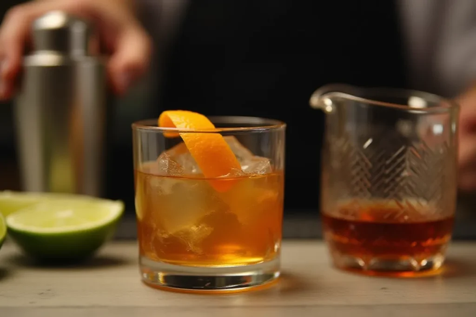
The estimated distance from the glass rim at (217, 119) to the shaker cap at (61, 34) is 19 centimetres.
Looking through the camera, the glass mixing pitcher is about 60 centimetres away.
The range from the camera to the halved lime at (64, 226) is 62 centimetres.
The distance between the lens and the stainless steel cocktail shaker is 76 centimetres.
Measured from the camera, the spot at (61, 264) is 62 centimetres away.
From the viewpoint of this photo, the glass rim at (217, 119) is 62 centimetres away.
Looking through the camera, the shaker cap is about 74 centimetres away.
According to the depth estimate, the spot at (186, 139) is 54 centimetres from the camera.
